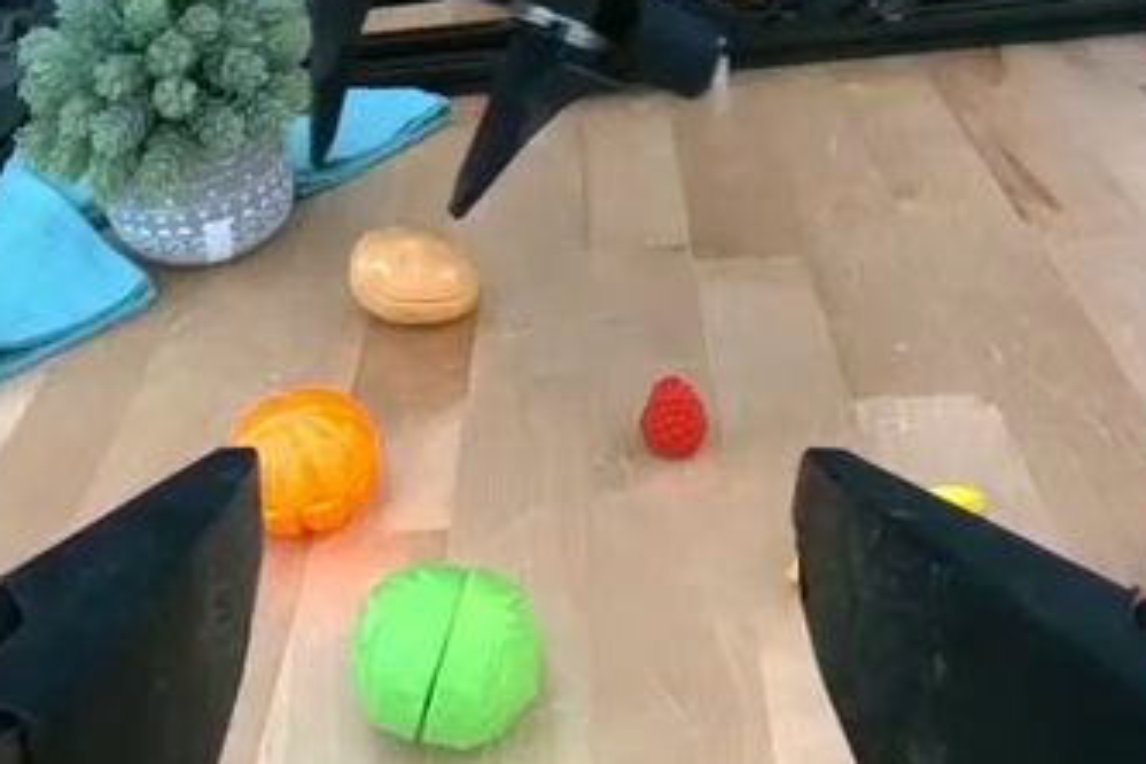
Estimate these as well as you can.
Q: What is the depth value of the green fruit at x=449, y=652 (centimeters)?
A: About 28.3 cm.
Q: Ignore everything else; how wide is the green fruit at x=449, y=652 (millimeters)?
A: About 50 mm.
